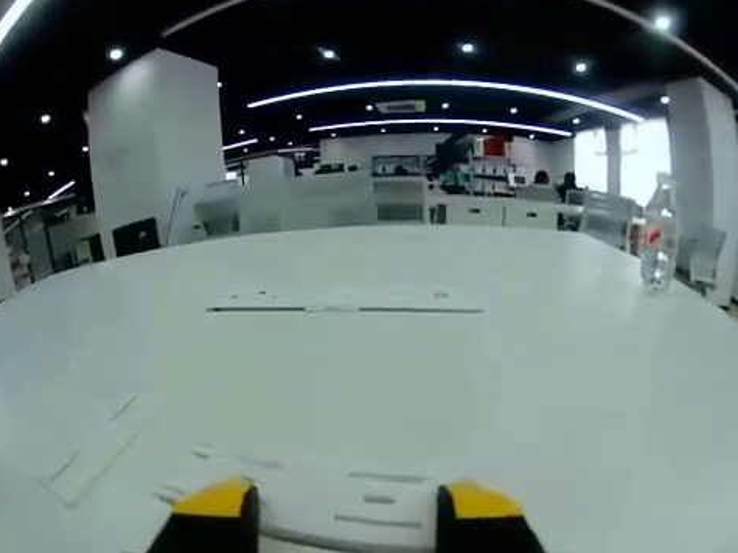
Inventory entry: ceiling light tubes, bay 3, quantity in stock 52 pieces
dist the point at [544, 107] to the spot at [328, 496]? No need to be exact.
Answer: 6.54 meters.
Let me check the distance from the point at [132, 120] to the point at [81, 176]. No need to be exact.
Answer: 2.09 meters.
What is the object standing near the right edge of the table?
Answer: It is a clear plastic bottle with a red mark on its label.
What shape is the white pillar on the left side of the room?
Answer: A tall rectangular block
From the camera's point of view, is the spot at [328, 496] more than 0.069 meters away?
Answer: Yes.
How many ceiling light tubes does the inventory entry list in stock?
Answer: 52 pieces
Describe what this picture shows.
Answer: A gripper with yellow-tipped fingers is over a large white table in an open office with a dark ceiling and bright strip lights.
